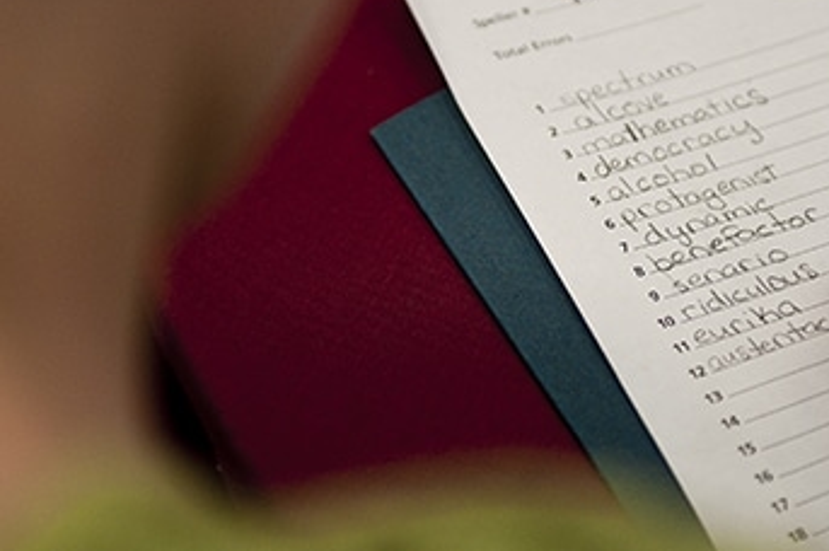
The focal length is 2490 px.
Question: what length is the handwritten word 'benefactor'
Measure in cm.
Answer: Probably 4.5 cm.

Question: Give me the range from the camera to the handwritten word 'benefactor'. Measure in cm.
Answer: Maybe 65.4 cm.

